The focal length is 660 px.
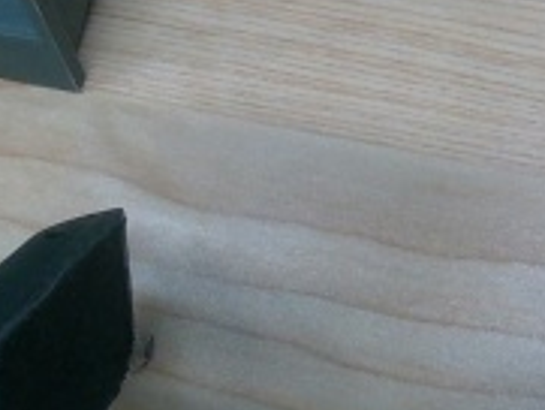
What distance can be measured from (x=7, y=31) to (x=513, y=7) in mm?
98

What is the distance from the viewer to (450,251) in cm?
10.8

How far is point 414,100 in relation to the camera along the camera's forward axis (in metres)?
0.123

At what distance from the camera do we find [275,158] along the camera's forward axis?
4.70 inches

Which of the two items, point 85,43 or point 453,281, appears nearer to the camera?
point 453,281

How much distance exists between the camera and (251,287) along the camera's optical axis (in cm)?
10.8

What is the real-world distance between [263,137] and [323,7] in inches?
1.36

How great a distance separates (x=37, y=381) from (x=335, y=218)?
5.8cm

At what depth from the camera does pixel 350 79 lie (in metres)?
0.127

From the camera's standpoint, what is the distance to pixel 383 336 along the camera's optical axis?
4.01 inches

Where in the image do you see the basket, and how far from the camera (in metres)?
(46, 1), 0.116 metres

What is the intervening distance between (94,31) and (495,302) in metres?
0.095

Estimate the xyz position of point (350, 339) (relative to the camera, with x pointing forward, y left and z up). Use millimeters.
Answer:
(102, -13, -21)

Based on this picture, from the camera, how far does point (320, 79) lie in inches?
5.01

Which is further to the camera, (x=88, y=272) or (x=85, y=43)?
(x=85, y=43)

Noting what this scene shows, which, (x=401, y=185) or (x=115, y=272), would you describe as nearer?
(x=115, y=272)

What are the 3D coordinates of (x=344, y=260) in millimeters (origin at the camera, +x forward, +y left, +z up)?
(109, -12, -9)

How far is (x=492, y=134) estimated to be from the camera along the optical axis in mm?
119
